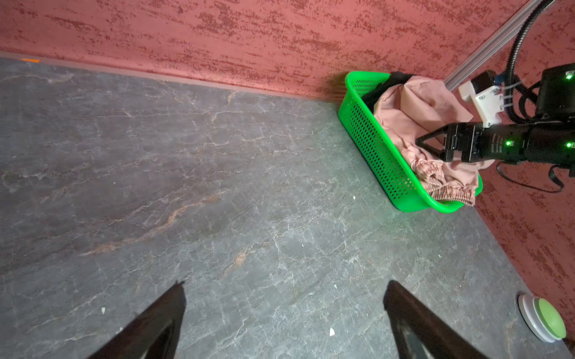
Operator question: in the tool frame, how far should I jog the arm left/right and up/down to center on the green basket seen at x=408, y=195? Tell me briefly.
Move the gripper 26.8cm right and 13.6cm down.
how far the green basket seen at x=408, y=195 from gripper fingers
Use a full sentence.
Measured at the fingertips, my distance to the green basket is 42.9cm.
